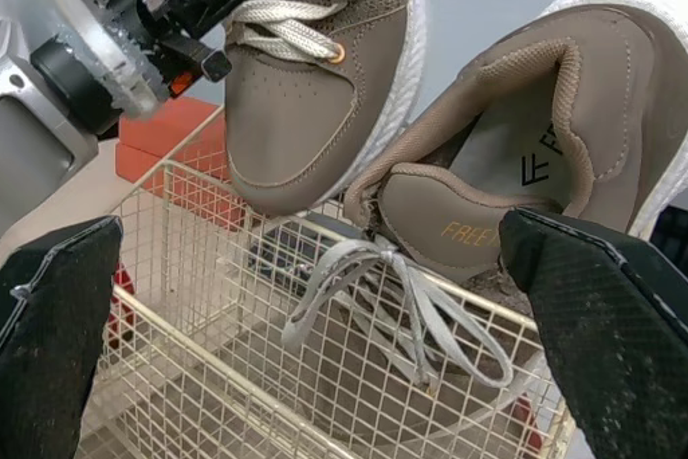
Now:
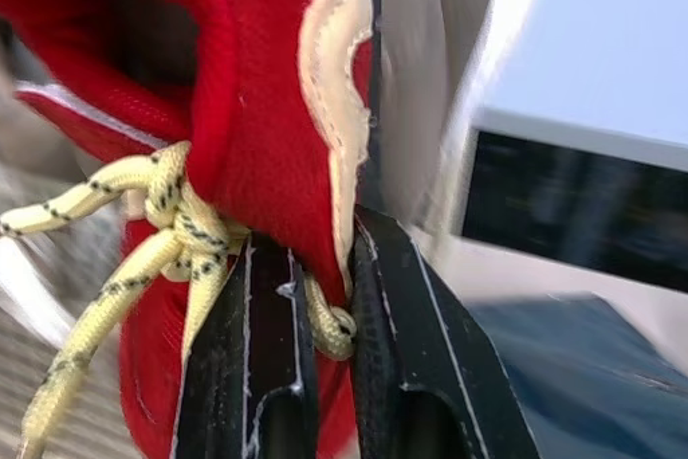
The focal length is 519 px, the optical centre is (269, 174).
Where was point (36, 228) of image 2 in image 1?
[333, 256]
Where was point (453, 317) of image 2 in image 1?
on the gripper
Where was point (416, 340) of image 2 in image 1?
on the gripper
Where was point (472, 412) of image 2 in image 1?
on the gripper
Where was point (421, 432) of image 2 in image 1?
on the gripper
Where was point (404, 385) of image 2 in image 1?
on the gripper
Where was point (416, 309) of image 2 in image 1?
on the gripper
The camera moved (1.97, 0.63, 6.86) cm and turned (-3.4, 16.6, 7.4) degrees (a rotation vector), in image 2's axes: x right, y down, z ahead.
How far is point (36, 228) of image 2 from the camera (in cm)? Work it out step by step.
Same point in image 1: (333, 256)
Lens distortion: small
Corrected for the turn = (333, 256) rotated by (3.4, -16.6, -7.4) degrees = (190, 226)
Disparity in x = 190 - 36 = 154 px
Pixels from centre = 190 - 269 = -79 px
Depth = (focal length * move right - pixels from centre * move ahead) / disparity = (519 * 1.97 - (-79) * 6.86) / 154 = (1022.43 - (-541.94)) / 154 = 1564.37 / 154 = 10.2 cm
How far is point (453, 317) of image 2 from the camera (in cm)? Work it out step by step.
Same point in image 1: it moves with the camera, so can't triangulate
Estimated depth: about 6.7 cm
